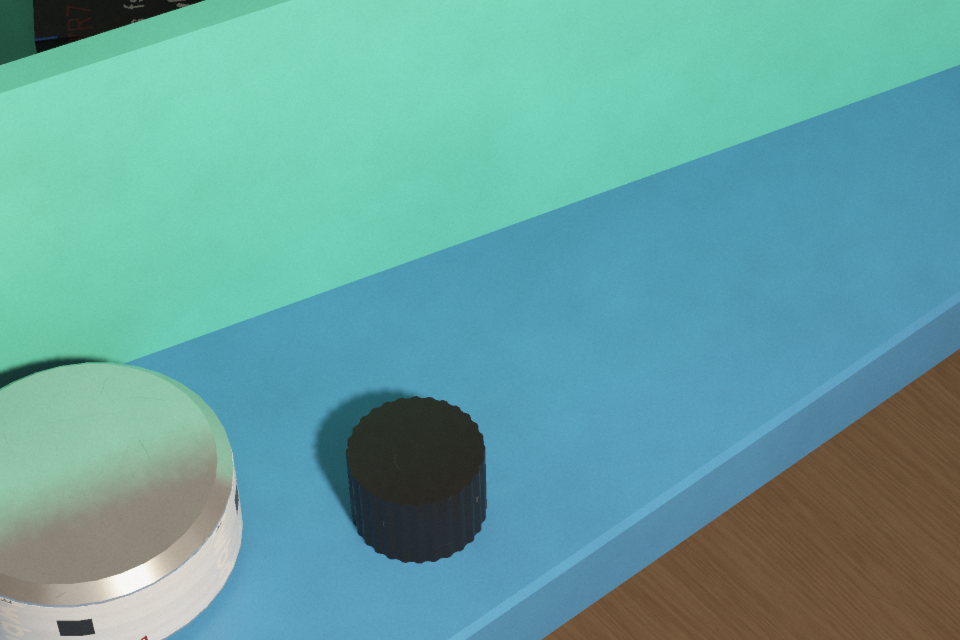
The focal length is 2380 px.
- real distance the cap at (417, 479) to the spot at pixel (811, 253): 0.166 m.
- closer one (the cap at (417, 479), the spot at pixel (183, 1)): The cap at (417, 479).
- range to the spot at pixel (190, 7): 0.654 m.
